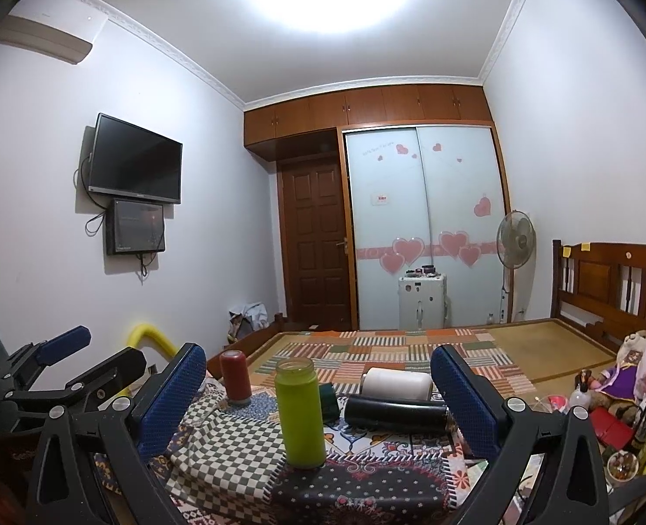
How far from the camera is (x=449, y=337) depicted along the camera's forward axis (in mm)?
1317

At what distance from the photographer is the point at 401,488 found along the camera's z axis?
0.256 meters

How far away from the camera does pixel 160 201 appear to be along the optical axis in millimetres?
1375

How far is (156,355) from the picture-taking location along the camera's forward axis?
4.323 feet

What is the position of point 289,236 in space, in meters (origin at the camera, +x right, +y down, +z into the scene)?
(-0.393, -0.307, 3.185)

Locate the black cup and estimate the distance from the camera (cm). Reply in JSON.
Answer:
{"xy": [396, 413], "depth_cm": 38.9}

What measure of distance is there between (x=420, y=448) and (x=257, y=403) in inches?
14.44

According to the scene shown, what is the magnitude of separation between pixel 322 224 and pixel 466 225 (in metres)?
1.595

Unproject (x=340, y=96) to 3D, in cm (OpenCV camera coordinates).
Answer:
(18.0, -164.7, 230.5)

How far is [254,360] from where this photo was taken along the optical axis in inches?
48.67

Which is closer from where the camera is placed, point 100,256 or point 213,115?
point 100,256

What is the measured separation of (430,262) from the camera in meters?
2.237

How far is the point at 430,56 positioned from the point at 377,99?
0.703m

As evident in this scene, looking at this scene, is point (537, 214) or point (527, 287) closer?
point (537, 214)

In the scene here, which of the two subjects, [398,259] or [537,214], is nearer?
[537,214]

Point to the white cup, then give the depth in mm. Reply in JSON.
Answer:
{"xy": [397, 383], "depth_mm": 456}

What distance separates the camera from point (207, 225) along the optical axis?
6.457ft

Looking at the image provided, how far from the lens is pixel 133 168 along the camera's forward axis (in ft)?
3.749

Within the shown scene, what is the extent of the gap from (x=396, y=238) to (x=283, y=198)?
5.012 ft
